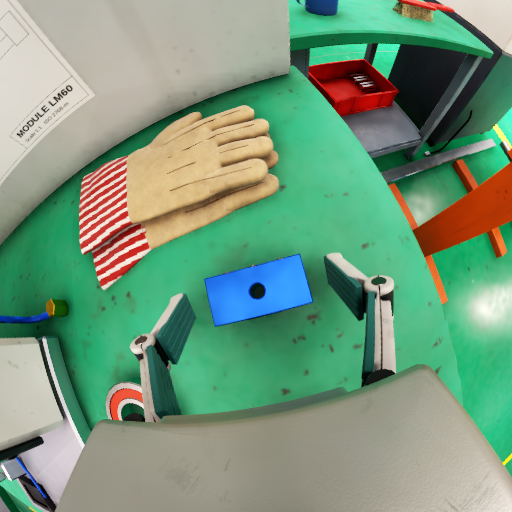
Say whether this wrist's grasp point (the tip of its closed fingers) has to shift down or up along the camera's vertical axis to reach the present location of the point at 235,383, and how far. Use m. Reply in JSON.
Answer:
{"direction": "down", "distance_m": 0.092}

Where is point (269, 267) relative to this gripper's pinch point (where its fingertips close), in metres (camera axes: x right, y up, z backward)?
(0.009, 0.020, -0.013)

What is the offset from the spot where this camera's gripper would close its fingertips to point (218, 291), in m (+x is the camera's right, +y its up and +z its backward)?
(-0.031, 0.000, -0.014)

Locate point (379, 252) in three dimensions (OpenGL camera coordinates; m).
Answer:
(0.121, 0.003, -0.209)

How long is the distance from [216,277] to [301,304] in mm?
70

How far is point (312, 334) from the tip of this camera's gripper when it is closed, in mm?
73

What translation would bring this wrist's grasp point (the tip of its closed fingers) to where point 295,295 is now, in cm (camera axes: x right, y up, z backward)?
(2.9, -0.2, -0.7)

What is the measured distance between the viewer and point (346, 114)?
3.091ft

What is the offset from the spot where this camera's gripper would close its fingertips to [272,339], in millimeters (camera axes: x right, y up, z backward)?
(14, -48, -35)

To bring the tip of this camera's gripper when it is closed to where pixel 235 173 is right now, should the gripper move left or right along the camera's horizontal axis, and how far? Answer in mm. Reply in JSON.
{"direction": "left", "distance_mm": 21}

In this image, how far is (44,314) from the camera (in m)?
0.223

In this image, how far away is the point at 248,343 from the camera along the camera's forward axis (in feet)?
0.678

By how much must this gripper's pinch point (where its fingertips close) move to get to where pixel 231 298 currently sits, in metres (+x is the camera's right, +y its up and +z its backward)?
(-0.020, -0.005, -0.012)

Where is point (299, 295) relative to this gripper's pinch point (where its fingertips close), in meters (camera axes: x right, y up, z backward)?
(0.032, -0.002, -0.006)

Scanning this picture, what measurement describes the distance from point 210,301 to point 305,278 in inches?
3.04

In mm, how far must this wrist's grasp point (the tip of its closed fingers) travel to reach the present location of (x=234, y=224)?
88

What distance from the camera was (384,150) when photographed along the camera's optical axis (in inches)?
35.92

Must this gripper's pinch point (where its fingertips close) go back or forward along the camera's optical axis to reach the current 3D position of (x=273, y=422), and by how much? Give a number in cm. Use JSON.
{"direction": "back", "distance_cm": 12.8}

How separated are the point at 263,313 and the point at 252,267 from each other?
0.037 m

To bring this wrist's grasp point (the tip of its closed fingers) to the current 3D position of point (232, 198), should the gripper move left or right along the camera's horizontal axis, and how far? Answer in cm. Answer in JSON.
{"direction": "left", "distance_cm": 2.4}
